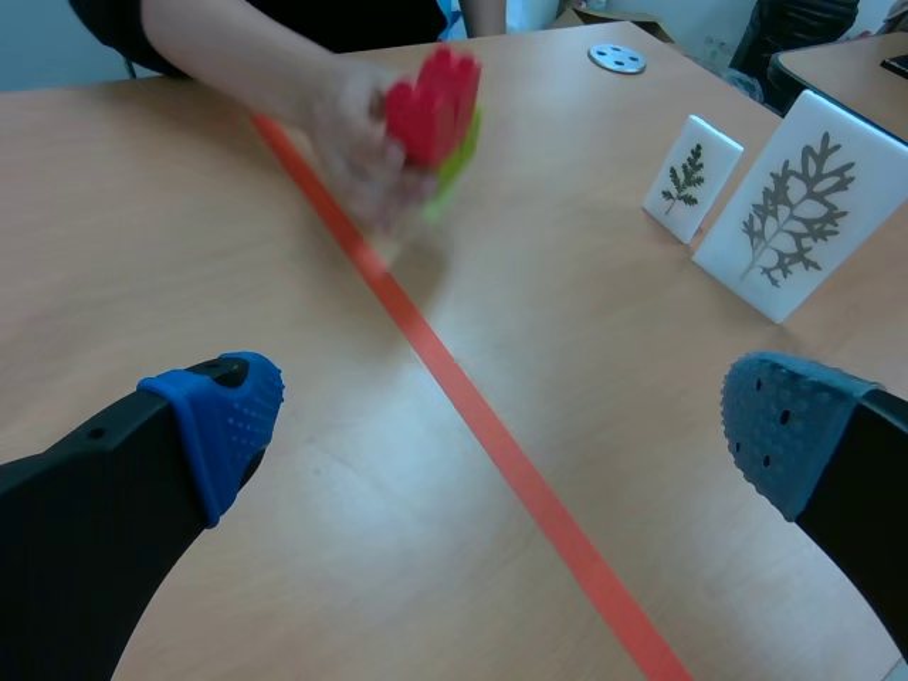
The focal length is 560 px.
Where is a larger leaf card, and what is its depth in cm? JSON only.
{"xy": [799, 209], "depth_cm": 39.5}
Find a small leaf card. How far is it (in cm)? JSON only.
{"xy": [693, 179], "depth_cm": 46.2}
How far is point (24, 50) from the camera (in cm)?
82.3
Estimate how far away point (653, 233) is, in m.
0.47
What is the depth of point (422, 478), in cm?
30.9
